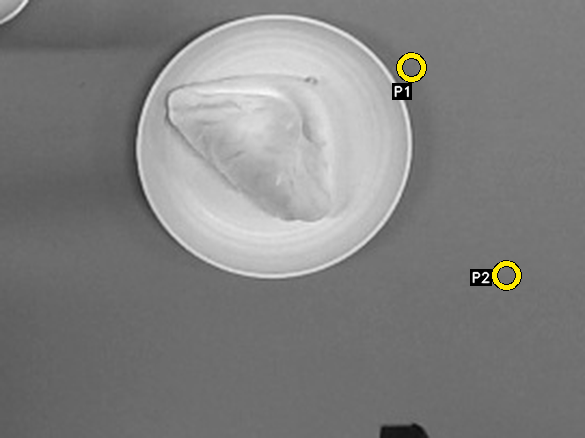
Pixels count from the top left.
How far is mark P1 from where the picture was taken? 61.9 centimeters
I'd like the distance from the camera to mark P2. 68.4 centimeters
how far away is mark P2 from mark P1 18.5 centimeters
